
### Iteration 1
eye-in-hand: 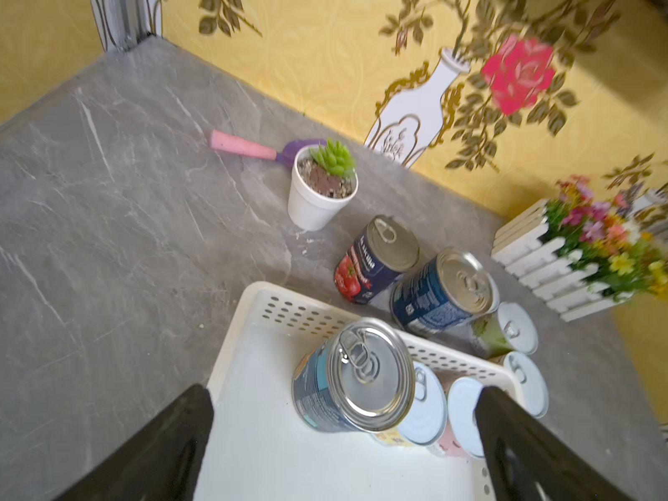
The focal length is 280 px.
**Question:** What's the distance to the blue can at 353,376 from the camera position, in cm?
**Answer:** 23.6 cm.

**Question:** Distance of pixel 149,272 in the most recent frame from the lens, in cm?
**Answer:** 31.6 cm.

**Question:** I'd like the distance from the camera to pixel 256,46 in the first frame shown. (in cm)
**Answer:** 50.3 cm.


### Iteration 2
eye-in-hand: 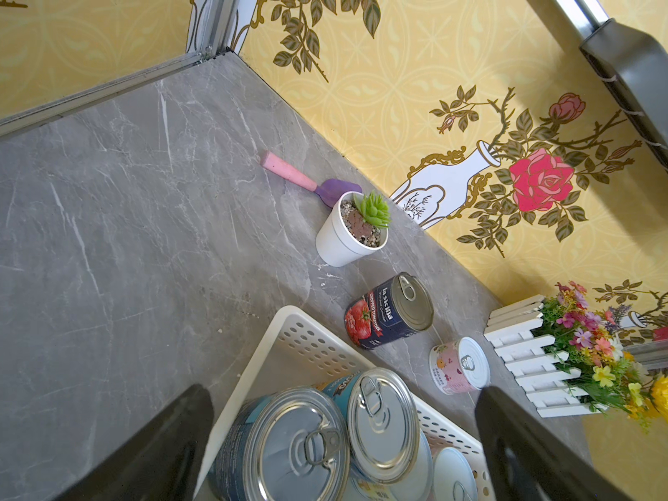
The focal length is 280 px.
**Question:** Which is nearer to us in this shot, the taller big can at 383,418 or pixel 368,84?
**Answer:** The taller big can at 383,418.


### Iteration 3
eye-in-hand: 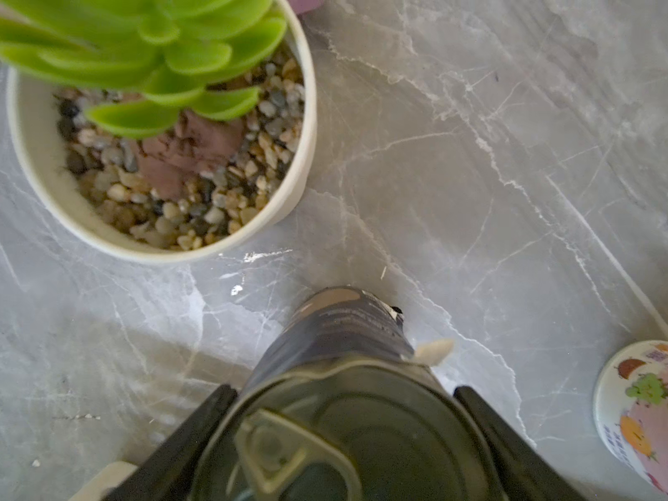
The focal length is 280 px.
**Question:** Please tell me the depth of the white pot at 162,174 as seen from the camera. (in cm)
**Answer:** 9.2 cm.

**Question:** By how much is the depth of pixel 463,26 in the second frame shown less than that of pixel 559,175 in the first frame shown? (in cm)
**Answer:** 17.6 cm.


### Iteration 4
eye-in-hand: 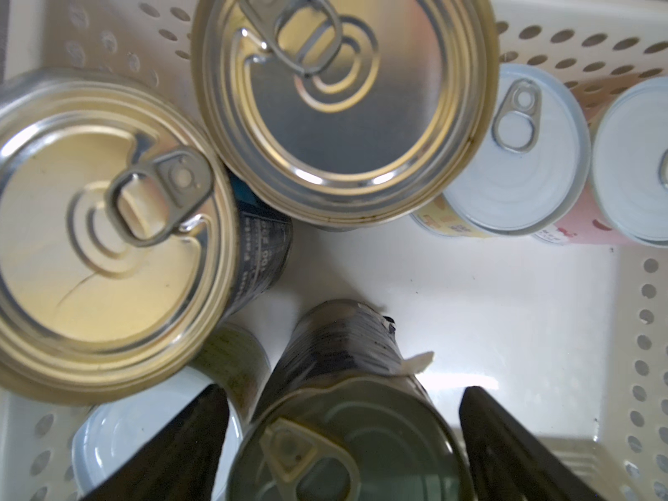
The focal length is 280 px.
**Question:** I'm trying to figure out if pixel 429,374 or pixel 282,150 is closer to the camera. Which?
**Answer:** Pixel 282,150.


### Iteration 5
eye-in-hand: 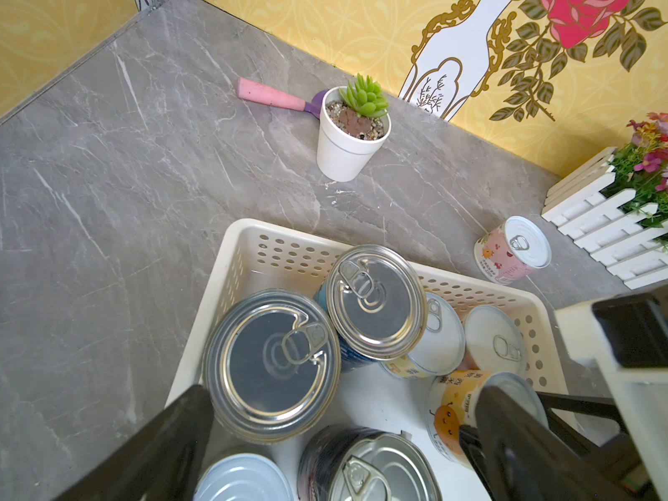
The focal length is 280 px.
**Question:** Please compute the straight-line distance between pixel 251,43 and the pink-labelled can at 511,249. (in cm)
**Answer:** 52.2 cm.

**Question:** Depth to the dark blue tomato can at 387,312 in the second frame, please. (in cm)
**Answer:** 35.1 cm.

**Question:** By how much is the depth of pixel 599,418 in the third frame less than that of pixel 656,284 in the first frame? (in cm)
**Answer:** 26.6 cm.

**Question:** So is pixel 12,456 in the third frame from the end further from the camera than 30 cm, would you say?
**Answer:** No.

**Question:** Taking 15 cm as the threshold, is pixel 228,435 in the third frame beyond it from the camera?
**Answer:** No.

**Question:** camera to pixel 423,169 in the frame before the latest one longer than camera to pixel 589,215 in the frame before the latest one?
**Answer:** No.

